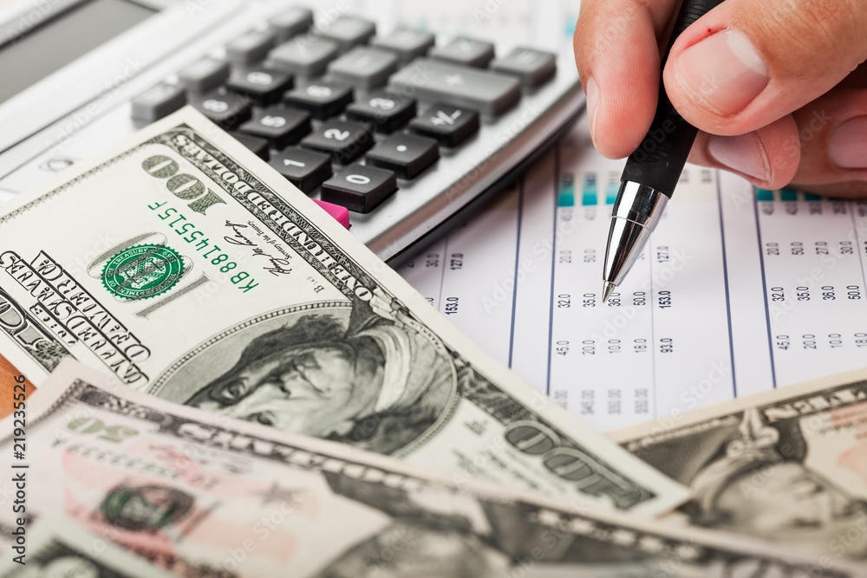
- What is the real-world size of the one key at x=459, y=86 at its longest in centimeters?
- 2.7 centimeters
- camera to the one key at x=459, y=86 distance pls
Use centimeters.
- 28.8 centimeters
